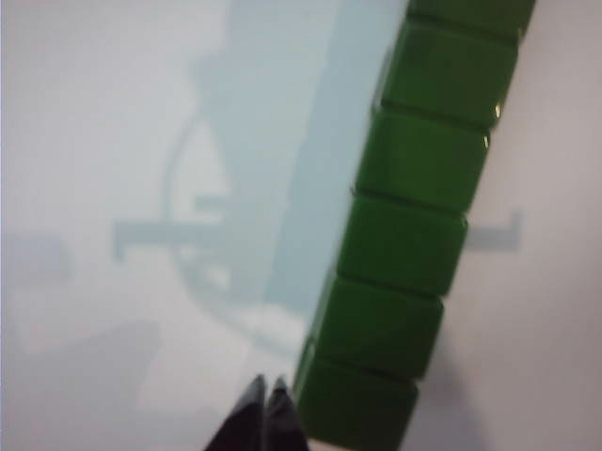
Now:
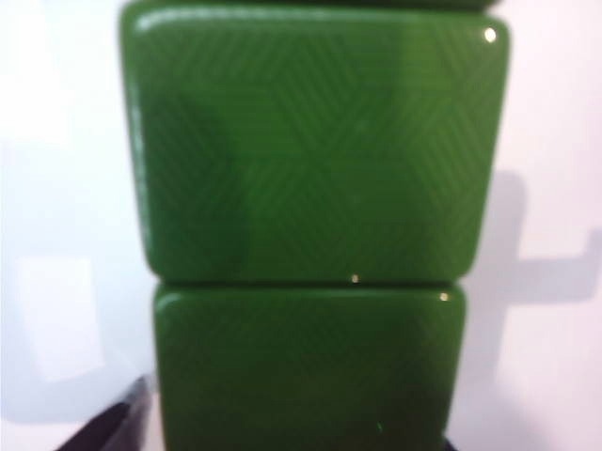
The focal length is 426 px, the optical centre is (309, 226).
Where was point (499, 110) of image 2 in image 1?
[460, 245]
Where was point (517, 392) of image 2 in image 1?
[473, 414]
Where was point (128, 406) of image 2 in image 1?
on the gripper
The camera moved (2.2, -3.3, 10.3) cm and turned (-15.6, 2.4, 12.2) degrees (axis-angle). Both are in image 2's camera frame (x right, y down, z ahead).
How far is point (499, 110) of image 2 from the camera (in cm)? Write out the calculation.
Match in image 1: (460, 245)
Lens distortion: small
With the camera's turn undone = (460, 245) rotated by (15.6, -2.4, -12.2) degrees = (433, 97)
Disparity in x = 433 - 499 = -66 px
Pixels from centre = 433 - 309 = 124 px
Depth = (focal length · move right - pixels from centre · move ahead) / disparity = (426 · 2.2 - 124 · 10.3) / (-66) = (937.2 - 1277.2) / (-66) = -340 / (-66) = 5.2 cm
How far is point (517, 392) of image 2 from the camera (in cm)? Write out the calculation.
Match in image 1: (473, 414)
Lens distortion: small
With the camera's turn undone = (473, 414) rotated by (15.6, -2.4, -12.2) degrees = (464, 254)
Disparity in y = 254 - 392 = -138 px
Pixels from centre = 254 - 226 = 28 px
Depth = (focal length · move down - pixels from centre · move ahead) / disparity = (426 · (-3.3) - 28 · 10.3) / (-138) = (-1405.8 - 288.4) / (-138) = -1694.2 / (-138) = 12.3 cm
